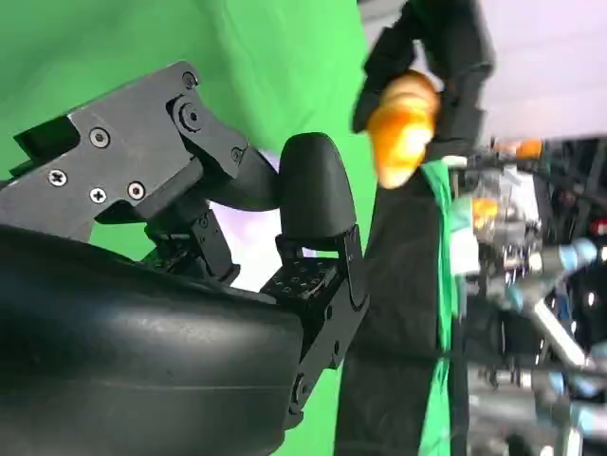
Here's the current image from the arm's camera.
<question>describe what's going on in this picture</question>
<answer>a black robot gripper with visible screws fills the left side, over a surface covered in bright fabric. near the top, another dark gripper seems to be holding a blurry orange-brown item that looks like bread. the background on the right is a blurry, cluttered area with lots of mixed objects.</answer>
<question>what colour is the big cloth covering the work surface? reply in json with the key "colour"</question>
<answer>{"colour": "green"}</answer>
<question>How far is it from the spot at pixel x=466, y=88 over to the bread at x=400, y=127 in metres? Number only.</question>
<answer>0.046</answer>
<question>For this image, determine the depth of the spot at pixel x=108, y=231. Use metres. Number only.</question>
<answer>0.215</answer>
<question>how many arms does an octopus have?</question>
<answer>eight</answer>
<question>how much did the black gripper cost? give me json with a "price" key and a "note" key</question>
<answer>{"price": null, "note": "can't tell the price from a photo"}</answer>
